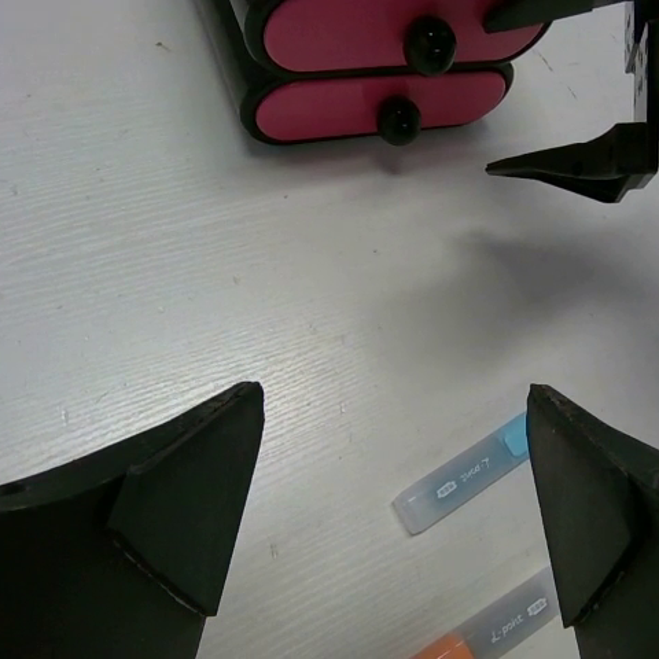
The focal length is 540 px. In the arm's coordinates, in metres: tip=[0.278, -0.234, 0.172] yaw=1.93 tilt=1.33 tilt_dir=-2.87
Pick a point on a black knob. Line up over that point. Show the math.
Black knob: pixel (429, 44)
Where the gripper would land: (299, 483)
Offset right in the picture ≈ 0.033 m
Offset up in the picture ≈ 0.219 m
Picture right, in the arm's axes = (cos(yaw), sin(yaw)) = (cos(1.93), sin(1.93)) = (-0.352, 0.936)
Picture up, in the arm's axes = (-sin(yaw), cos(yaw)) = (-0.936, -0.352)
Move = offset right × picture right + offset up × picture up = 0.033 × (-0.352, 0.936) + 0.219 × (-0.936, -0.352) = (-0.217, -0.046) m
Target = tip + move = (0.278, -0.234) + (-0.217, -0.046) = (0.061, -0.280) m
Length of the move = √((-0.217)² + (-0.046)²) = 0.222 m
Lined up already (within 0.02 m)? 0.222 ≥ 0.02, so no
